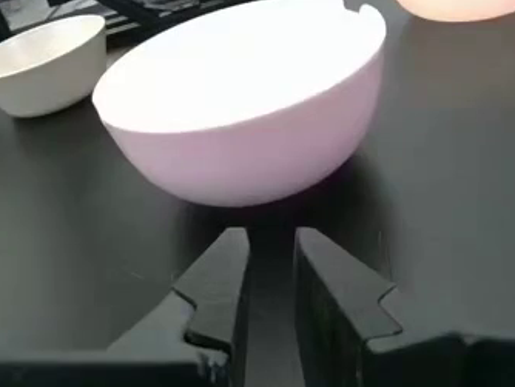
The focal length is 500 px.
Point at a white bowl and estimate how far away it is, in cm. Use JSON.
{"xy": [242, 94], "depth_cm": 41.6}
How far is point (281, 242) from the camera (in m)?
0.314
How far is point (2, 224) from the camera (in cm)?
43.0
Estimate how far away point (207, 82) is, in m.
0.419
